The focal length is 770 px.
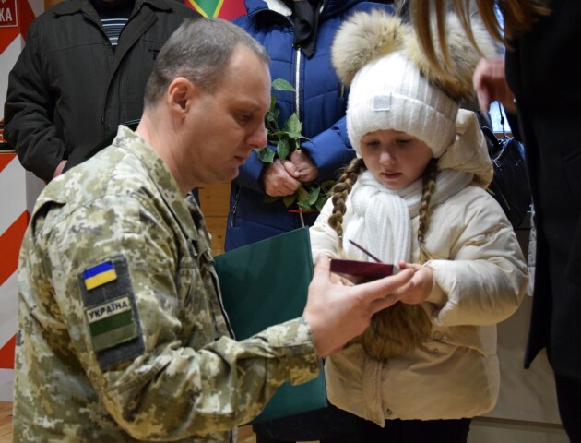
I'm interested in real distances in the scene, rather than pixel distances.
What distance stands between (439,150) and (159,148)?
777mm

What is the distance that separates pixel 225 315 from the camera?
1493 mm

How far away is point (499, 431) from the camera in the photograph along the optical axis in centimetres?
315

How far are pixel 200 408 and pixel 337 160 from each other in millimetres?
1362

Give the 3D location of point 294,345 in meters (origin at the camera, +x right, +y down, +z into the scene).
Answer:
(0.01, 0.21, 1.28)

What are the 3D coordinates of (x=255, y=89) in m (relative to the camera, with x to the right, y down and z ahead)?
(-0.07, -0.26, 1.50)

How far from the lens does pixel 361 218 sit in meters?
1.96

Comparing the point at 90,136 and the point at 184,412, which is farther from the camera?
the point at 90,136

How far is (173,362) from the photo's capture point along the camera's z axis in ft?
3.91

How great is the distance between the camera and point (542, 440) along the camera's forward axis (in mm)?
3119

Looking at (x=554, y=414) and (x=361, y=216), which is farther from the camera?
(x=554, y=414)

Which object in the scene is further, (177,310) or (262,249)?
(262,249)

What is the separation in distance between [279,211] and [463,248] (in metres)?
0.83

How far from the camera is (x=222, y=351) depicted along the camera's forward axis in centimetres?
126

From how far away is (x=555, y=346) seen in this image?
1.09m

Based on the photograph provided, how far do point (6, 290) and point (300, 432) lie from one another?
6.82 ft

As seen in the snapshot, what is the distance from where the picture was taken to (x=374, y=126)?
1933 mm

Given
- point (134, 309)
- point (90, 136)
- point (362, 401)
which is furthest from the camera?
point (90, 136)

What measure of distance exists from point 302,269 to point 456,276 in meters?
0.41

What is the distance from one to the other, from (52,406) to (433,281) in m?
0.87

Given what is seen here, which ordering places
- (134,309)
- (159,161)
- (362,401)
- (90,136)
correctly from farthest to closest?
1. (90,136)
2. (362,401)
3. (159,161)
4. (134,309)

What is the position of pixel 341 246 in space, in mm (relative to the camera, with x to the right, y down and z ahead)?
(132, 66, 1980)

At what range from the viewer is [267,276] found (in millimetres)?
1568
